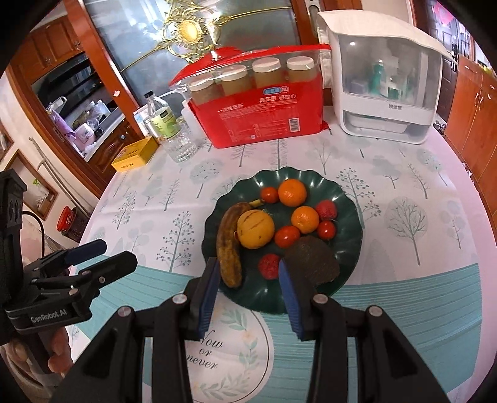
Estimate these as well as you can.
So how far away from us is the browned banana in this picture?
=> 10.2 inches.
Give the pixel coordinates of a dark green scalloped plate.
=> column 348, row 242
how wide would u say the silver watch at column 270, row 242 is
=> No silver watch in view, so I can't say.
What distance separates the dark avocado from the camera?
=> 8.0 inches.
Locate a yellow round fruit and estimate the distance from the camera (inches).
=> column 255, row 229, 9.6 inches
